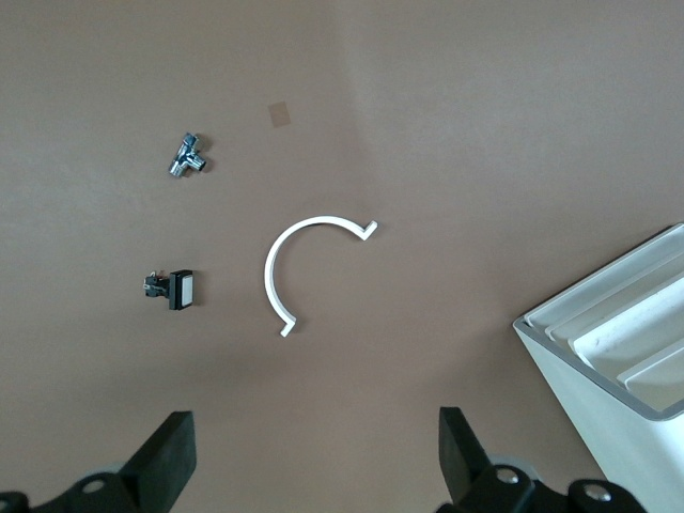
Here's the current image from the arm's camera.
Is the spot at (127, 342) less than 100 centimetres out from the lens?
yes
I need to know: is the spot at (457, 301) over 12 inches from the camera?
yes
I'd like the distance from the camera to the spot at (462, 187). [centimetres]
56.0 centimetres
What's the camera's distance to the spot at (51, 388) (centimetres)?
59.4 centimetres
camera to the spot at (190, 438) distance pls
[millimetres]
147 millimetres
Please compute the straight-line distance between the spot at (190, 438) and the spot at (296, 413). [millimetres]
483 millimetres
